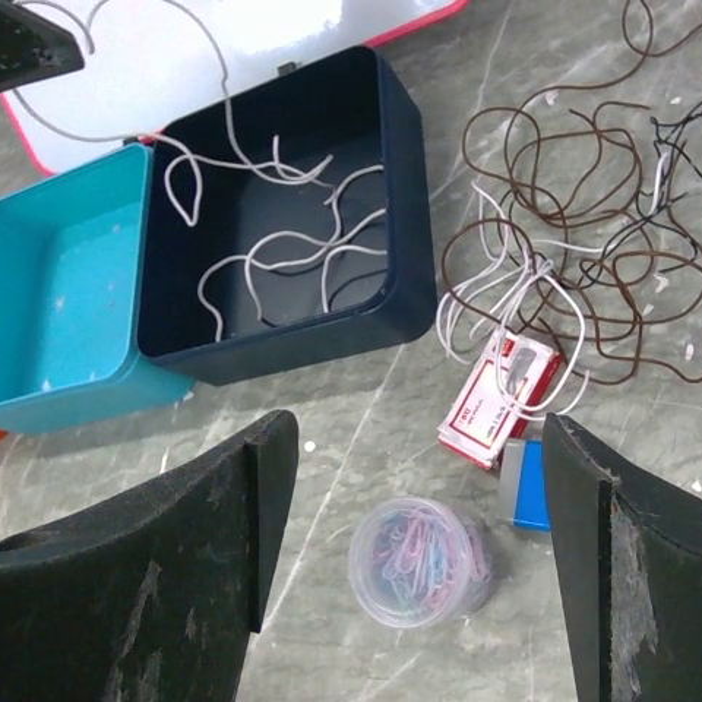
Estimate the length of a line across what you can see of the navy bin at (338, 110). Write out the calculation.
Real span: about 19.4 cm
Edges: (145, 249), (426, 185)
Span in pixels = sqrt((426 - 145)^2 + (249 - 185)^2) = 288 px
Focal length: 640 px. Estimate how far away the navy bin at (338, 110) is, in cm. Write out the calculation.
Depth = focal length * real span / span in pixels = 640 * 19.4 / 288 = 43.1 cm
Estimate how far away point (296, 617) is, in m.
0.36
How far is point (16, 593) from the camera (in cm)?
5.1
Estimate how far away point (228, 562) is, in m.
0.10
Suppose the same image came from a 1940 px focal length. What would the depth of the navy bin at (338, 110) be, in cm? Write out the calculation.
Depth = focal length * real span / span in pixels = 1940 * 19.4 / 288 = 130.7 cm
